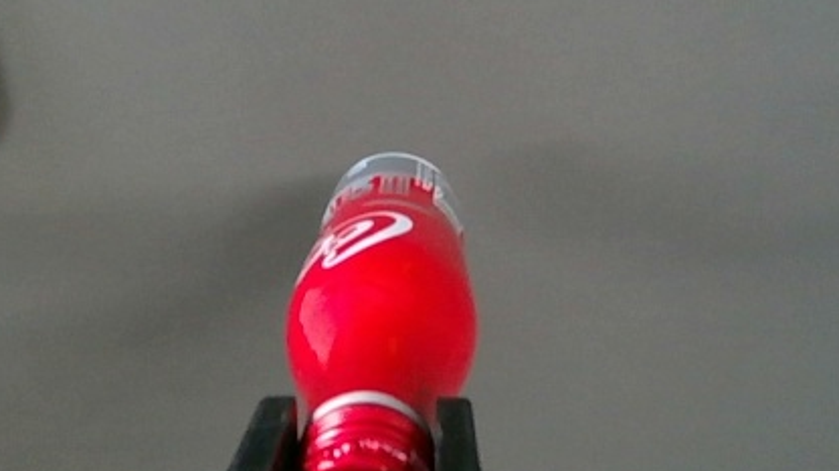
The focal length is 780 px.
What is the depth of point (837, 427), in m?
0.497
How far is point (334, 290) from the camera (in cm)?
18.3
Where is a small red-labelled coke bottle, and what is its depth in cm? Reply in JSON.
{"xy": [383, 306], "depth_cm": 17.6}
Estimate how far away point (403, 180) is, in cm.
25.4
